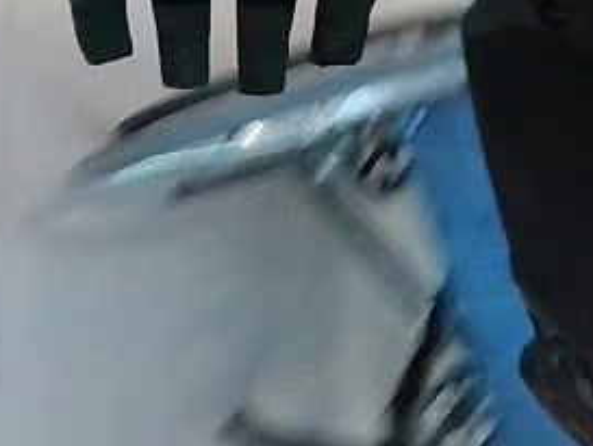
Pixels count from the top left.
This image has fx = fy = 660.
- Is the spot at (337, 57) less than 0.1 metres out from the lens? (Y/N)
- N
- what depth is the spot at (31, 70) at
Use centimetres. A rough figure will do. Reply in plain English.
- The spot at (31, 70) appears at a camera distance of 63 centimetres.
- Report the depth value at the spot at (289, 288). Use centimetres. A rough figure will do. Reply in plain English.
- In camera coordinates, the spot at (289, 288) has a depth of 87 centimetres.
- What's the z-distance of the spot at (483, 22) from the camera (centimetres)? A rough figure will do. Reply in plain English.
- The spot at (483, 22) appears at a camera distance of 6 centimetres.
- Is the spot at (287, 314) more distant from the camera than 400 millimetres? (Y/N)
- Y
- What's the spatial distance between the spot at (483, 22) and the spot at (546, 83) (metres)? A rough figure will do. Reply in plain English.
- Between the spot at (483, 22) and the spot at (546, 83), the distance is 0.01 metres.
